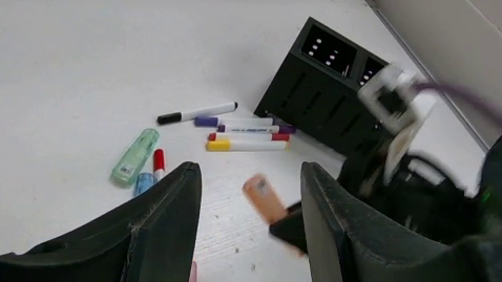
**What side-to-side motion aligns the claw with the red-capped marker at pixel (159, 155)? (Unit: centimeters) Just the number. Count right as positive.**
-12.5

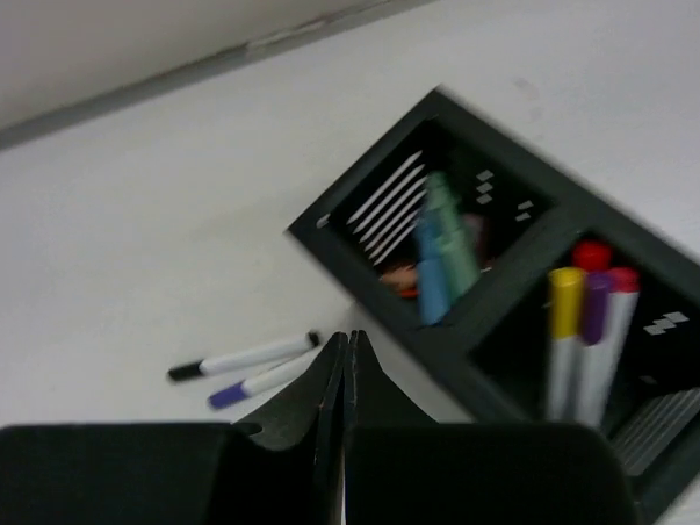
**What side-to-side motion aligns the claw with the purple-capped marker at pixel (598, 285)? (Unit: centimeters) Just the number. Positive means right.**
9.7

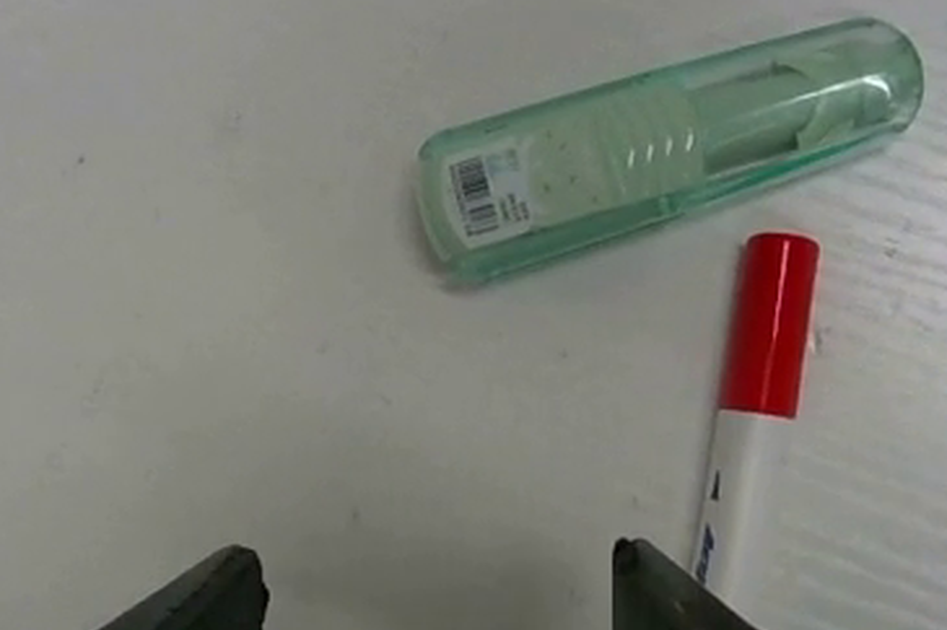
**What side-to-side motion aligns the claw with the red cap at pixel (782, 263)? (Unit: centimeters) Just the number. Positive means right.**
5.7

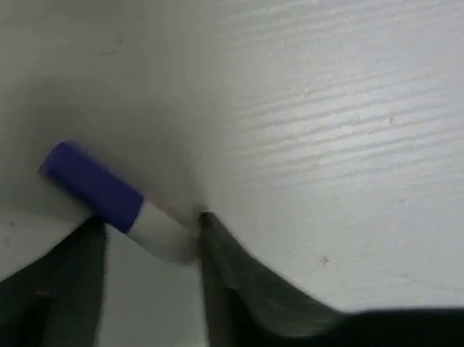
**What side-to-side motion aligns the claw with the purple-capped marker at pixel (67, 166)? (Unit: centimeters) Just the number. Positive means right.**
-2.3

